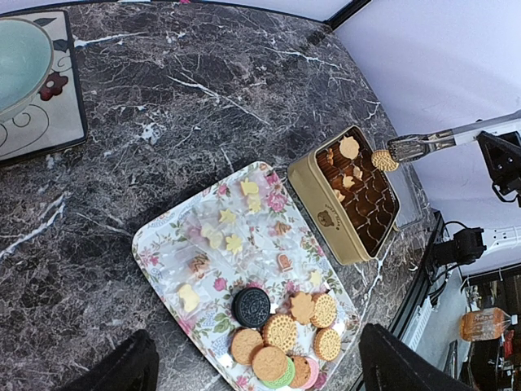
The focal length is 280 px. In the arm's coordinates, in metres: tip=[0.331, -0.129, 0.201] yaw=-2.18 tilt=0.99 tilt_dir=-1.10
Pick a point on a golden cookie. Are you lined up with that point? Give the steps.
Golden cookie: at (324, 315)
Going straight down, the gripper lands at: (143, 320)
Offset right in the picture: about 0.233 m
Offset up in the picture: about 0.004 m
Picture right, in the arm's axes = (cos(yaw), sin(yaw)) = (cos(-2.18), sin(-2.18)) = (-0.572, -0.820)
Picture up, in the arm's axes = (-sin(yaw), cos(yaw)) = (0.820, -0.572)
Move = offset right * picture right + offset up * picture up = 0.233 * (-0.572, -0.820) + 0.004 * (0.820, -0.572) = (-0.130, -0.193) m
Target = tip + move = (0.331, -0.129) + (-0.130, -0.193) = (0.201, -0.322) m
Distance to move = sqrt((-0.130)^2 + (-0.193)^2) = 0.233 m
Lined up (within 0.02 m)? 0.233 >= 0.02, so no
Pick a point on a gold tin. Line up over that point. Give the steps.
Gold tin: at (355, 226)
Going straight down, the gripper lands at: (143, 320)
Offset right in the picture: about 0.283 m
Offset up in the picture: about 0.132 m
Picture right, in the arm's axes = (cos(yaw), sin(yaw)) = (cos(-2.18), sin(-2.18)) = (-0.572, -0.820)
Picture up, in the arm's axes = (-sin(yaw), cos(yaw)) = (0.820, -0.572)
Move = offset right * picture right + offset up * picture up = 0.283 * (-0.572, -0.820) + 0.132 * (0.820, -0.572) = (-0.054, -0.308) m
Target = tip + move = (0.331, -0.129) + (-0.054, -0.308) = (0.277, -0.437) m
Distance to move = sqrt((-0.054)^2 + (-0.308)^2) = 0.313 m
Lined up already (within 0.02 m)? 0.313 >= 0.02, so no
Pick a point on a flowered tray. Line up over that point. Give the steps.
Flowered tray: at (272, 228)
Going straight down, the gripper lands at: (143, 320)
Offset right in the picture: about 0.152 m
Offset up in the picture: about 0.118 m
Picture right, in the arm's axes = (cos(yaw), sin(yaw)) = (cos(-2.18), sin(-2.18)) = (-0.572, -0.820)
Picture up, in the arm's axes = (-sin(yaw), cos(yaw)) = (0.820, -0.572)
Move = offset right * picture right + offset up * picture up = 0.152 * (-0.572, -0.820) + 0.118 * (0.820, -0.572) = (0.010, -0.192) m
Target = tip + move = (0.331, -0.129) + (0.010, -0.192) = (0.341, -0.321) m
Distance to move = sqrt(0.010^2 + (-0.192)^2) = 0.192 m
Lined up already (within 0.02 m)? 0.192 >= 0.02, so no
